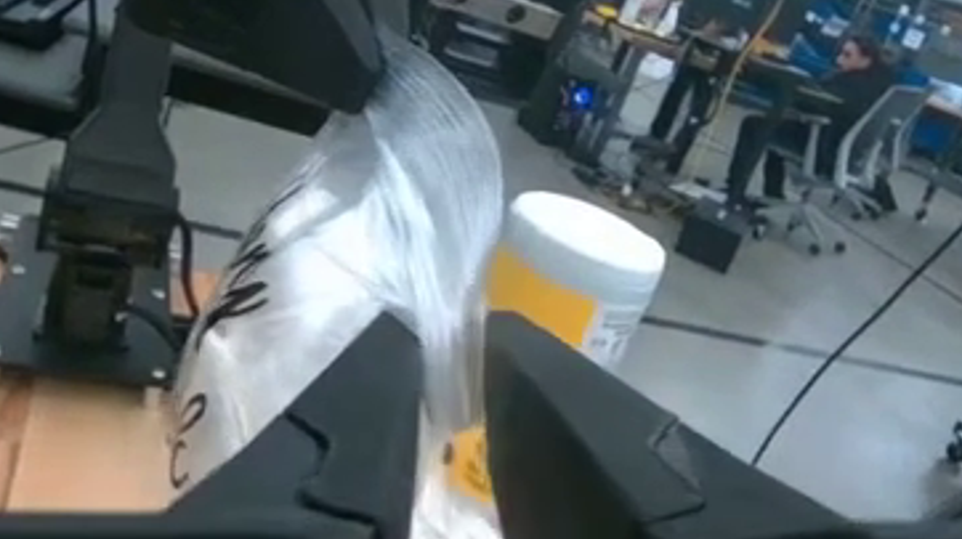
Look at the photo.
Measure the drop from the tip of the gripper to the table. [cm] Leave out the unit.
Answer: 33.5
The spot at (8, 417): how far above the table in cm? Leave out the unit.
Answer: 0.0
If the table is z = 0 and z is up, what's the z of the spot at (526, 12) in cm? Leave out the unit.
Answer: 35.7
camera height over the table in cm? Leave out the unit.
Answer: 38.7
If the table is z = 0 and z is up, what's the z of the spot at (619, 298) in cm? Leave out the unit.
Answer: 18.4
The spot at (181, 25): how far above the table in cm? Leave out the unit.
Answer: 33.4
